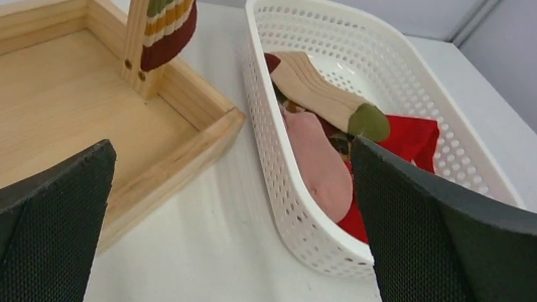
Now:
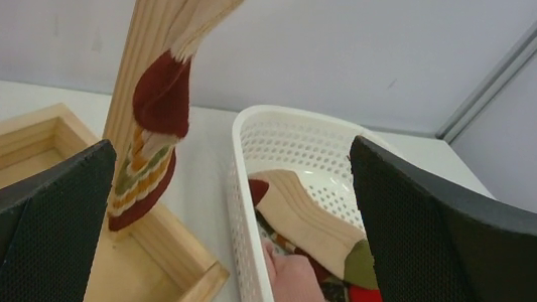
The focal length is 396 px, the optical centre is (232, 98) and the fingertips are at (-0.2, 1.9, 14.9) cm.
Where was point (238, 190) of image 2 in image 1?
[253, 58]
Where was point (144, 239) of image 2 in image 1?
[170, 96]
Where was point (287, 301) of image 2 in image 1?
[297, 143]
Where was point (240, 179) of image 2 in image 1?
[255, 49]
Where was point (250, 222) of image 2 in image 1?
[266, 83]
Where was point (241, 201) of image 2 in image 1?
[256, 66]
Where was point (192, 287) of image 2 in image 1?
[214, 123]
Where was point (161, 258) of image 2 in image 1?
[186, 110]
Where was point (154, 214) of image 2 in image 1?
[178, 70]
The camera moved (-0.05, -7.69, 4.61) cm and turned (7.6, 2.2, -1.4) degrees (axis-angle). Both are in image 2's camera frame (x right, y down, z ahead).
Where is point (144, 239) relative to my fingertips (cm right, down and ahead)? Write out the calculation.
Match in image 1: (170, 96)
Lens distortion: small
With the camera's turn undone = (170, 96) rotated by (-7.6, -2.2, 1.4) degrees = (153, 147)
Disparity in y = 147 - 239 = -92 px
Pixels from centre = 147 - 98 = 49 px
Depth = (focal length * move down - pixels from centre * move ahead) / disparity = (396 * (-7.69) - 49 * 4.61) / (-92) = (-3045.24 - 225.89) / (-92) = -3271.13 / (-92) = 35.6 cm
Right of the camera = (x - centre x) * depth / focal length = (144 - 232) * 35.6 / 396 = -7.9 cm
Down from the camera = (y - centre y) * depth / focal length = (239 - 98) * 35.6 / 396 = 12.7 cm
From the fingertips = (right, down, depth) - fingertips = (-7.9, 12.7, 35.6) - (-0.2, 1.9, 14.9) = (-7.7, 10.8, 20.7) cm
Would the fingertips close on that exact spot? no
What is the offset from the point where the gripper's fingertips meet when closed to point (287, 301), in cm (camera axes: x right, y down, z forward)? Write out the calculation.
Match in image 1: (297, 143)
Lens distortion: small
With the camera's turn undone = (297, 143) rotated by (-7.6, -2.2, 1.4) degrees = (281, 198)
Disparity in y = 198 - 301 = -103 px
Pixels from centre = 198 - 98 = 100 px
Depth = (focal length * move down - pixels from centre * move ahead) / disparity = (396 * (-7.69) - 100 * 4.61) / (-103) = (-3045.24 - 461) / (-103) = -3506.24 / (-103) = 34.0 cm
Right of the camera: about 4.8 cm
Down from the camera: about 17.6 cm
From the fingertips = (right, down, depth) - fingertips = (4.8, 17.6, 34.0) - (-0.2, 1.9, 14.9) = (5.0, 15.7, 19.1) cm
Would the fingertips close on that exact spot? no
